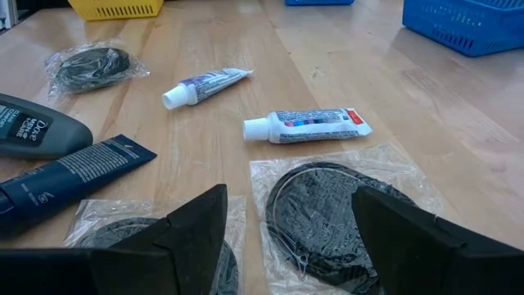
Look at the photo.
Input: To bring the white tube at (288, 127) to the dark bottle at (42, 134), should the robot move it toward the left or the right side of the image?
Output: left
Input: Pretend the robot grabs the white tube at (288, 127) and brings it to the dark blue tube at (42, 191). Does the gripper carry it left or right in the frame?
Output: left
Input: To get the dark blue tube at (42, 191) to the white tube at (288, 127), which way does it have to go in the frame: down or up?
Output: up
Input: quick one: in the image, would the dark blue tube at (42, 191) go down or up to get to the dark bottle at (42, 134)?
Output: up
